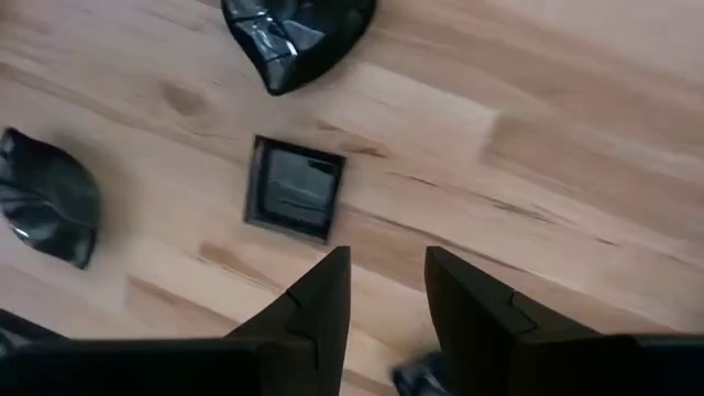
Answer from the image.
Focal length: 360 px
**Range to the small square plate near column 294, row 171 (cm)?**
~24.2 cm

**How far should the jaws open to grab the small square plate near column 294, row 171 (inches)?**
~2.5 in

